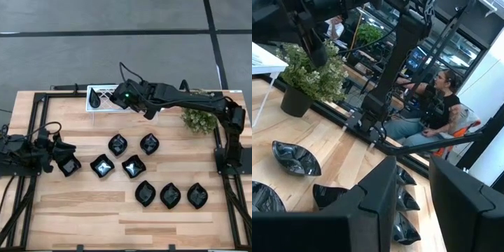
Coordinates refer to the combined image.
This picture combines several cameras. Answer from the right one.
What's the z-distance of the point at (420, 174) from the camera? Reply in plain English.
From where the picture was taken, the point at (420, 174) is about 778 mm away.

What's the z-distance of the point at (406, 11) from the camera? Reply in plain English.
From where the picture was taken, the point at (406, 11) is about 557 mm away.

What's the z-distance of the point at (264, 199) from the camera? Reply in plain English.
From where the picture was taken, the point at (264, 199) is about 319 mm away.

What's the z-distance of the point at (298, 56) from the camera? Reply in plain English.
From where the picture was taken, the point at (298, 56) is about 555 mm away.

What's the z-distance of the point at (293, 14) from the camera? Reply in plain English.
From where the picture was taken, the point at (293, 14) is about 321 mm away.

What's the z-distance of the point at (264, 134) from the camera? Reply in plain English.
From where the picture was taken, the point at (264, 134) is about 503 mm away.

